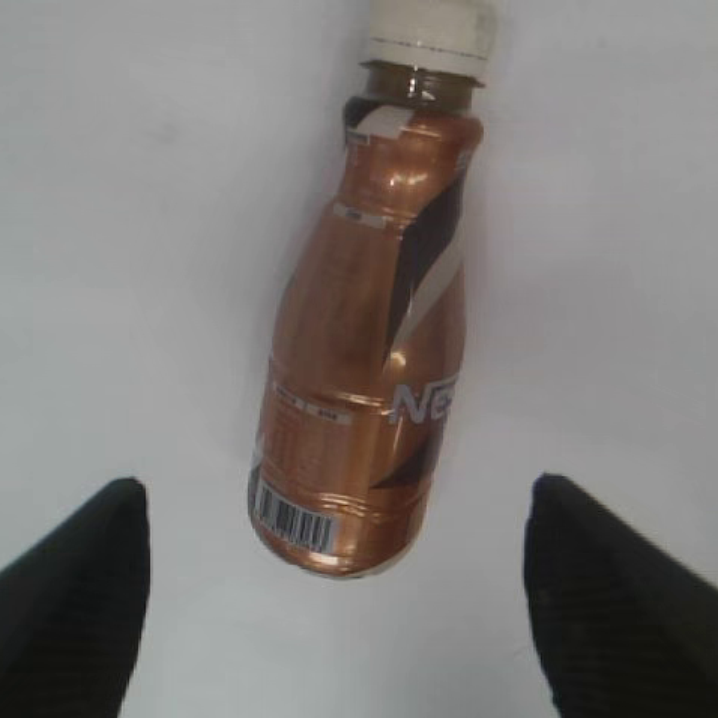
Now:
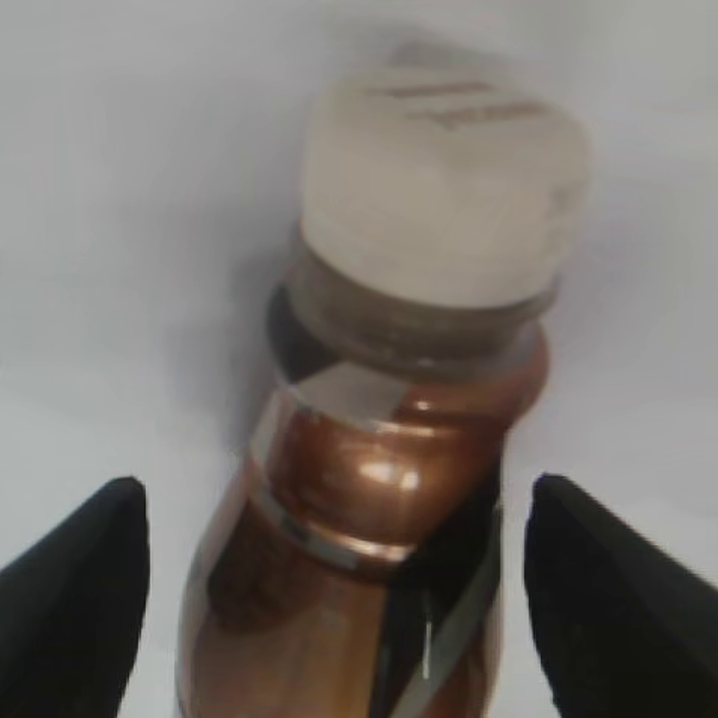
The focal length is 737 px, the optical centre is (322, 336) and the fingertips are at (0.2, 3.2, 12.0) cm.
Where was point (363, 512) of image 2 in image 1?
[389, 194]
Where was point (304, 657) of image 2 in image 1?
[353, 286]
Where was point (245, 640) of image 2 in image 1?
[321, 287]
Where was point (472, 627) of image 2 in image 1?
[446, 282]
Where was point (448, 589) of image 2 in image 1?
[434, 245]
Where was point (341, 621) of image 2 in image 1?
[375, 260]
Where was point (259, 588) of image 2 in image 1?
[330, 255]
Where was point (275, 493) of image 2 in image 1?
[343, 201]
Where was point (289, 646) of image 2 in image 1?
[345, 282]
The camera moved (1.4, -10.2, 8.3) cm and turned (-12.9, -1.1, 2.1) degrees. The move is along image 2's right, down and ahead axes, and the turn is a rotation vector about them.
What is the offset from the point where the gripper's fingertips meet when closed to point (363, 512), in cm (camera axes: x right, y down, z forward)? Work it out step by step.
Match in image 1: (389, 194)
Lens distortion: small
With the camera's turn undone = (389, 194) rotated by (12.9, 1.1, -2.1) degrees = (400, 7)
Parallax in y = 7 - 512 = -505 px
Pixels from centre = 7 - 336 = -329 px
Depth = (focal length × move down - pixels from centre × move ahead) / parallax = (737 × (-10.2) - (-329) × 8.3) / (-505) = (-7517.4 - (-2730.7)) / (-505) = -4786.7 / (-505) = 9.5 cm
Right of the camera = (x - centre x) × depth / focal length = (363 - 322) × 9.5 / 737 = 0.5 cm
Down from the camera = (y - centre y) × depth / focal length = (512 - 336) × 9.5 / 737 = 2.3 cm
Offset = (right, down, depth) - fingertips = (0.5, 2.3, 9.5) - (0.2, 3.2, 12.0) = (0.3, -0.9, -2.5) cm
Would closing now pinch that exact spot? maybe
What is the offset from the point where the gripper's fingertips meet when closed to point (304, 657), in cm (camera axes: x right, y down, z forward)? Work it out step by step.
Match in image 1: (353, 286)
Lens distortion: small
With the camera's turn undone = (353, 286) rotated by (12.9, 1.1, -2.1) degrees = (364, 112)
Parallax in y = 112 - 657 = -545 px
Pixels from centre = 112 - 336 = -224 px
Depth = (focal length × move down - pixels from centre × move ahead) / parallax = (737 × (-10.2) - (-224) × 8.3) / (-545) = (-7517.4 - (-1859.2)) / (-545) = -5658.2 / (-545) = 10.4 cm
Right of the camera = (x - centre x) × depth / focal length = (304 - 322) × 10.4 / 737 = -0.3 cm
Down from the camera = (y - centre y) × depth / focal length = (657 - 336) × 10.4 / 737 = 4.5 cm
Offset = (right, down, depth) - fingertips = (-0.3, 4.5, 10.4) - (0.2, 3.2, 12.0) = (-0.5, 1.3, -1.6) cm
Would closing now pinch that exact spot? yes
